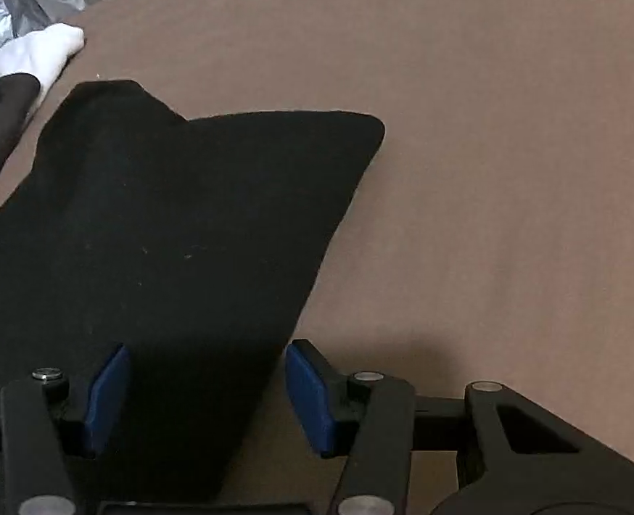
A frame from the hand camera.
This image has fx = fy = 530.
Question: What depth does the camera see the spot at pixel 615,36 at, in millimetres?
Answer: 205 mm.

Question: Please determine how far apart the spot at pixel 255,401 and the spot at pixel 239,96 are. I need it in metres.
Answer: Straight line: 0.208 m.

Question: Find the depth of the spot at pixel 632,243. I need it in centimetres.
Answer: Around 15.5 cm.

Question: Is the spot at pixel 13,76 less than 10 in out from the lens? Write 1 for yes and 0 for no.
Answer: 0

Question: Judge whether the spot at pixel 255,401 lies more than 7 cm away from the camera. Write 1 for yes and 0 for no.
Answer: 1

